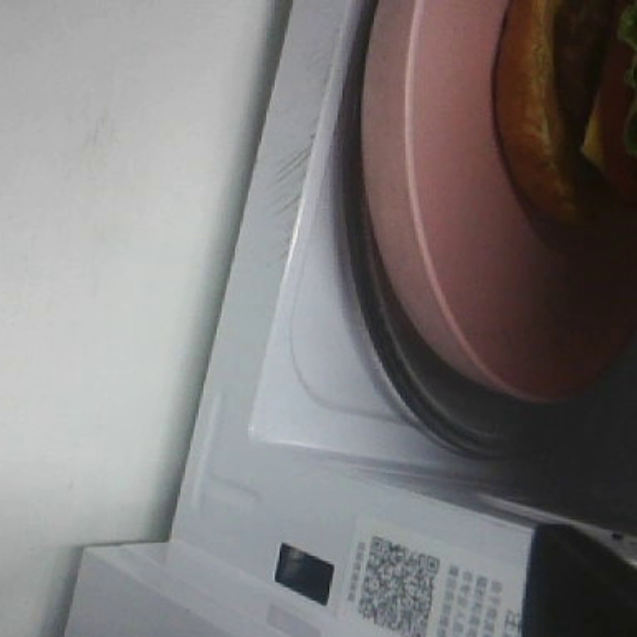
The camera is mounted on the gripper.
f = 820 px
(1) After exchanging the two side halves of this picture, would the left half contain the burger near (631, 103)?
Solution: yes
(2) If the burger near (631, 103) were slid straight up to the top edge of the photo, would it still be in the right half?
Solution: yes
